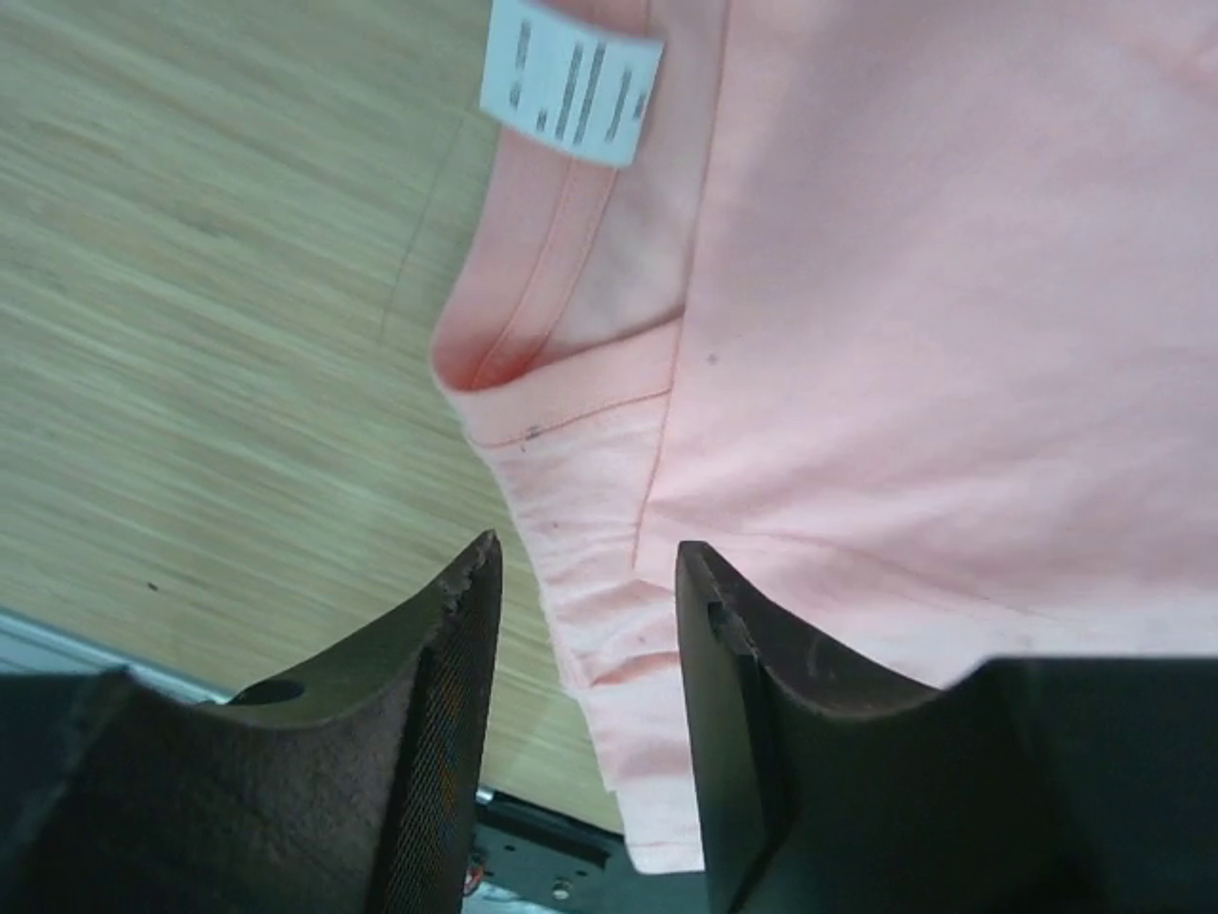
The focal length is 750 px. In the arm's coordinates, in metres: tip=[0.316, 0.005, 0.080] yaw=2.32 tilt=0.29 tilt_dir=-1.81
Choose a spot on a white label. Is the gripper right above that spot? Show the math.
White label: pixel (568, 84)
Going straight down, the gripper lands at: (637, 378)
Offset right in the image ≈ -0.014 m
Offset up in the image ≈ 0.074 m
Image right, in the arm's axes = (cos(yaw), sin(yaw)) = (cos(2.32), sin(2.32)) = (-0.681, 0.732)
Image up, in the arm's axes = (-sin(yaw), cos(yaw)) = (-0.732, -0.681)
Move = offset right × image right + offset up × image up = -0.014 × (-0.681, 0.732) + 0.074 × (-0.732, -0.681) = (-0.045, -0.061) m
New position = tip + move = (0.316, 0.005) + (-0.045, -0.061) = (0.271, -0.056) m
Length of the move = √((-0.045)² + (-0.061)²) = 0.076 m
Lined up (within 0.02 m)? 0.076 ≥ 0.02, so no
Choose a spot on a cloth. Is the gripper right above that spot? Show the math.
Cloth: pixel (878, 334)
Going straight down, the gripper lands at: (637, 378)
Offset right in the image ≈ 0.060 m
Offset up in the image ≈ 0.019 m
Image right, in the arm's axes = (cos(yaw), sin(yaw)) = (cos(2.32), sin(2.32)) = (-0.681, 0.732)
Image up, in the arm's axes = (-sin(yaw), cos(yaw)) = (-0.732, -0.681)
Move = offset right × image right + offset up × image up = 0.060 × (-0.681, 0.732) + 0.019 × (-0.732, -0.681) = (-0.055, 0.031) m
New position = tip + move = (0.316, 0.005) + (-0.055, 0.031) = (0.261, 0.036) m
Length of the move = √((-0.055)² + 0.031²) = 0.063 m
Lined up (within 0.02 m)? 0.063 ≥ 0.02, so no
